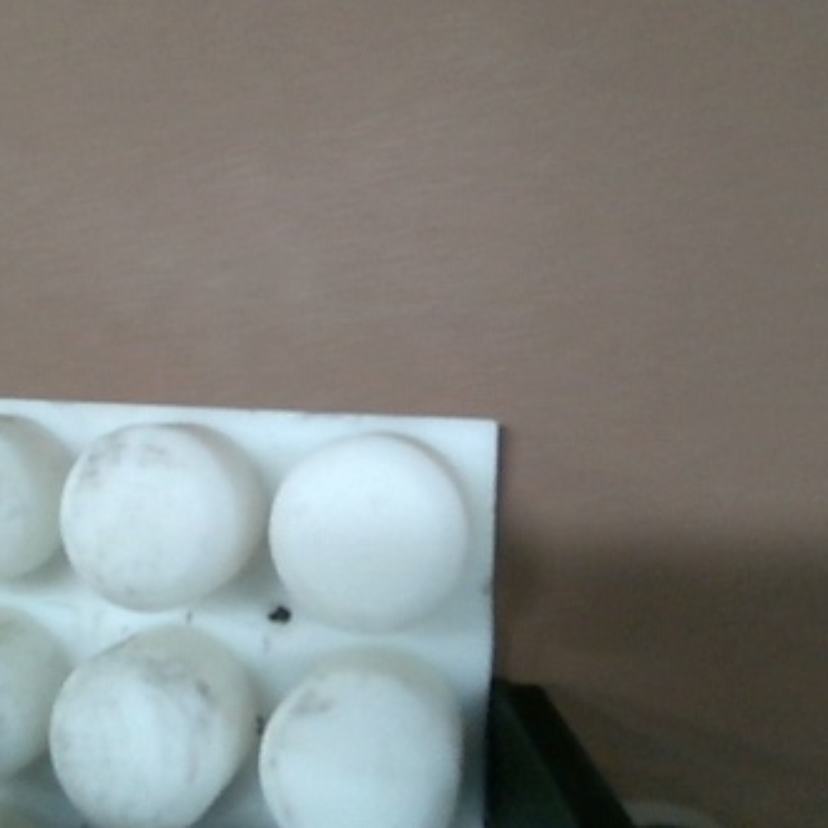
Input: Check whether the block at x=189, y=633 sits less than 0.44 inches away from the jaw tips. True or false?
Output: False.
